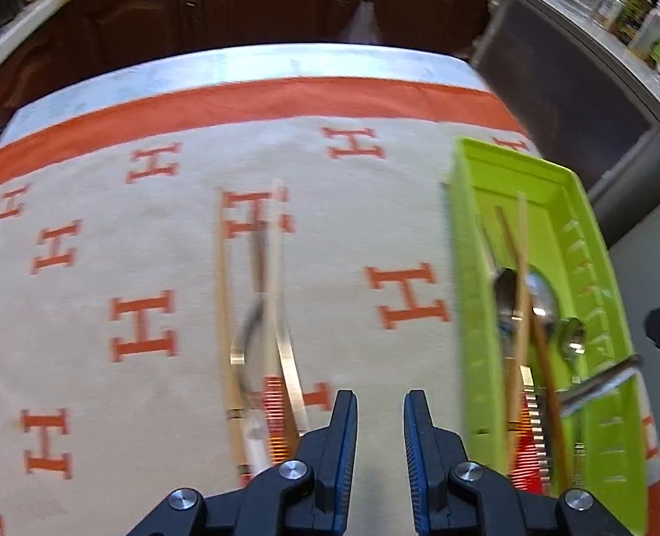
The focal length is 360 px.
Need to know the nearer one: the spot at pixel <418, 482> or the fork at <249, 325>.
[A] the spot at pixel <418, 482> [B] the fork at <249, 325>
A
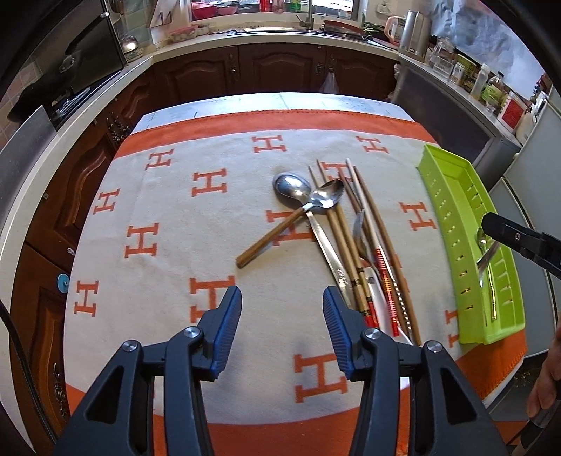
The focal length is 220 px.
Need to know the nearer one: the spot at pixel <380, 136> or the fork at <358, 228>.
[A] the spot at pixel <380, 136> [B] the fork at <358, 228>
B
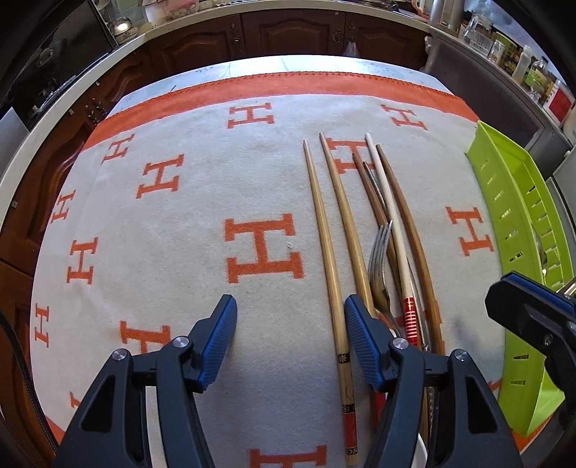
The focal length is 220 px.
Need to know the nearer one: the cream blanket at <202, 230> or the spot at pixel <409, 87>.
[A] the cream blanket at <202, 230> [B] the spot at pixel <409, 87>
A
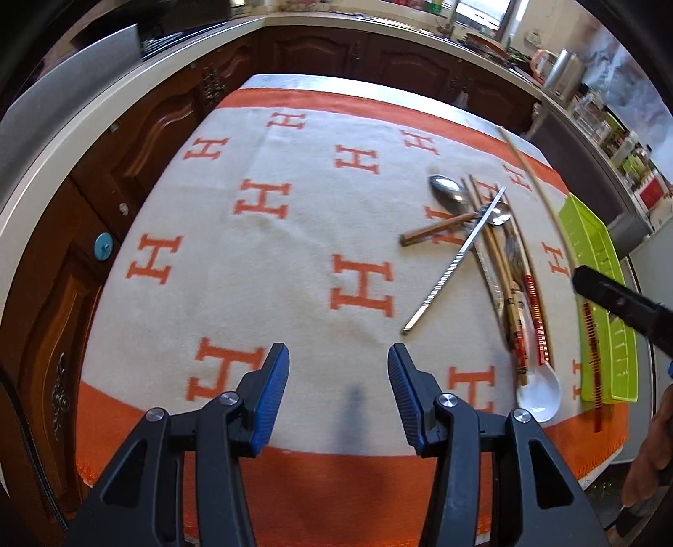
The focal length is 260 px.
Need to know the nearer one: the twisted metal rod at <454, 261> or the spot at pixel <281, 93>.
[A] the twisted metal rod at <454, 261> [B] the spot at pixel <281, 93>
A
